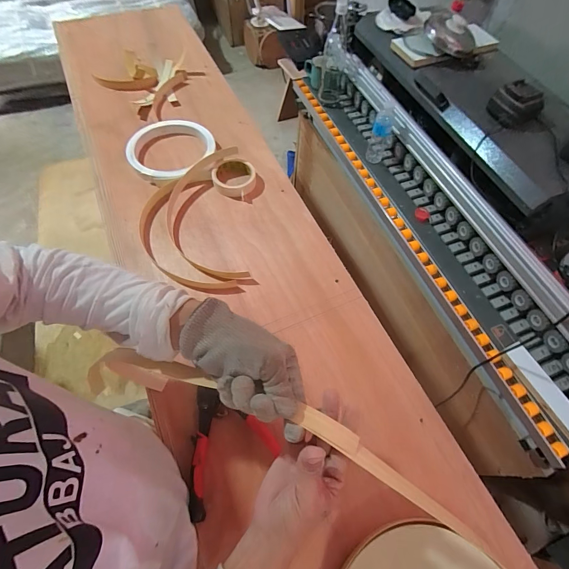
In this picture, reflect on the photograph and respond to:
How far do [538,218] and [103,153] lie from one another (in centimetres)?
106.8

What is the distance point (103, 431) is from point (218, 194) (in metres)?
0.526

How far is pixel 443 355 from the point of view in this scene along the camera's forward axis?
38.64 inches

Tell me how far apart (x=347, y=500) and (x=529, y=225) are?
0.808m

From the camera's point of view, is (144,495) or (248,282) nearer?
(144,495)

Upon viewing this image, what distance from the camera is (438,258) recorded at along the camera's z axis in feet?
2.999

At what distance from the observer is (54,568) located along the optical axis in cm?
20.6

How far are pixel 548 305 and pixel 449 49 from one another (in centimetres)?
80.3

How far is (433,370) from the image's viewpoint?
104.5cm

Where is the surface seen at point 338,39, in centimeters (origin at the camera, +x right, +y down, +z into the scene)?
(18.0, -79.6, 108.6)

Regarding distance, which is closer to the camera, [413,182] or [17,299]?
[17,299]

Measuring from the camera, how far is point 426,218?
37.68 inches

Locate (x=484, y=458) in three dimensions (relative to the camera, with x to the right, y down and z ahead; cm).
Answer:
(60.9, 53.2, 91.3)

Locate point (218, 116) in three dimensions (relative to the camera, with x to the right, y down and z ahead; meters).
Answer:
(-0.166, -0.430, 0.862)

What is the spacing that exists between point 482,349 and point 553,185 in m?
0.412

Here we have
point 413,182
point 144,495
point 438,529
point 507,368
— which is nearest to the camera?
point 144,495

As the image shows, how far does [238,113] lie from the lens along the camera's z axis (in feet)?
2.814

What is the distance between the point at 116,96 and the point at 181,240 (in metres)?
0.519

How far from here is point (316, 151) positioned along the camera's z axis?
55.65 inches

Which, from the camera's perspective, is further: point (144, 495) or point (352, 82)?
point (352, 82)

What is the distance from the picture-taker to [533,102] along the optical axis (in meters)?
0.806

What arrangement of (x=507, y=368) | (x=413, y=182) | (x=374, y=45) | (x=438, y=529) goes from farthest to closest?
(x=374, y=45) > (x=413, y=182) > (x=507, y=368) > (x=438, y=529)

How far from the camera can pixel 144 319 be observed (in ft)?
1.124
